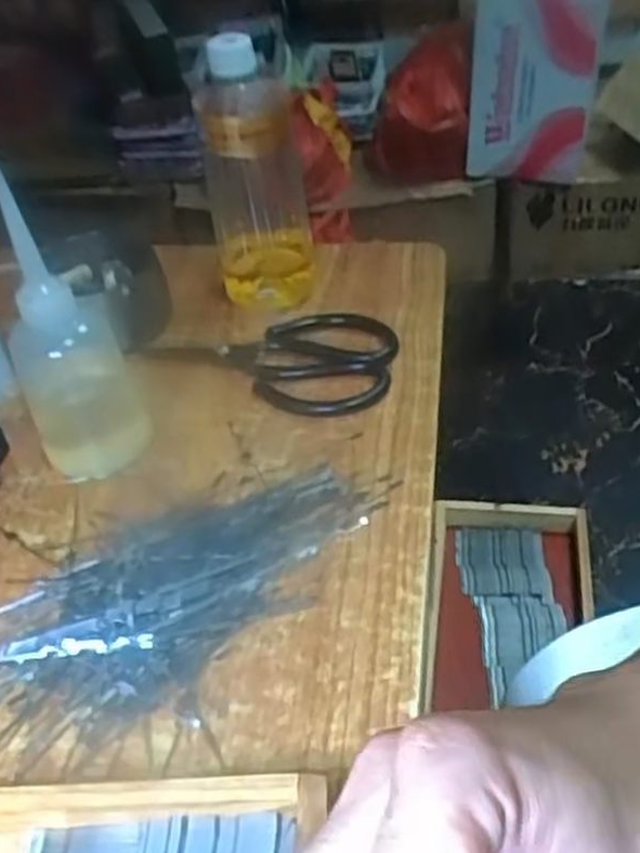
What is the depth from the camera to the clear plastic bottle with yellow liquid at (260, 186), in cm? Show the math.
Opposite edges: (230, 31), (274, 307)
Real span parallel to the image plane ≈ 19.5 cm
Span in the image = √((274 − 230)² + (307 − 31)²) = 279 px
Focal length ≈ 840 px
Depth = focal length × real span ÷ span in the image = 840 × 19.5 ÷ 279 = 58.7 cm
